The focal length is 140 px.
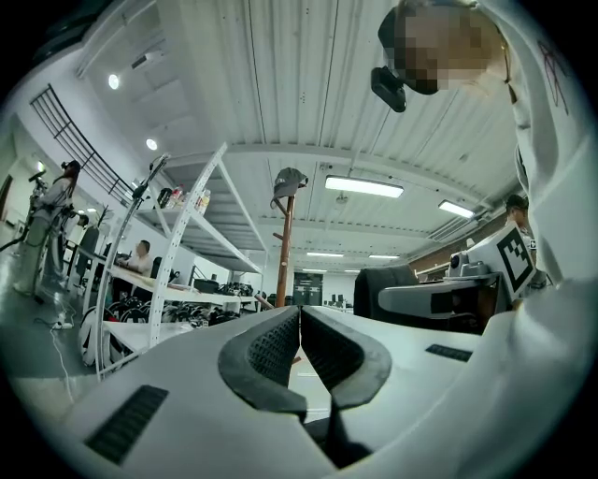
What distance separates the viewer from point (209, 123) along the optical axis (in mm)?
1305

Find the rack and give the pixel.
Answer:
(283, 252)

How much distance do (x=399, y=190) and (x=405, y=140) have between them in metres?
0.698

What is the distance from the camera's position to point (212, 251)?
52.37 inches

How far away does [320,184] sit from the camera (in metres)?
2.336

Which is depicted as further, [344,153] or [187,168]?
[344,153]

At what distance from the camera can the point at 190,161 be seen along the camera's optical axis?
789 mm

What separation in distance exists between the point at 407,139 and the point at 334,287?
4565mm

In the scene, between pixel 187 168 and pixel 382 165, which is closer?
pixel 187 168

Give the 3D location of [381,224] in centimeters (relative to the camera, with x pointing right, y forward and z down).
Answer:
(217.6, 336.2, -35.2)

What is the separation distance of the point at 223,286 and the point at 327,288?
13.062 ft

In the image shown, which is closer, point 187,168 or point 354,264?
point 187,168

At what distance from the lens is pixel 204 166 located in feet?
2.701

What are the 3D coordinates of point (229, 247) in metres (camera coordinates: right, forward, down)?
(-0.562, 1.084, 0.073)

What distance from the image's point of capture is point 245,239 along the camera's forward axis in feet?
6.868

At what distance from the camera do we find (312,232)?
12.638 ft

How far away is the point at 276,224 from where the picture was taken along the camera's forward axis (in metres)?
3.430

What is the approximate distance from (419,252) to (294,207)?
4.746 m
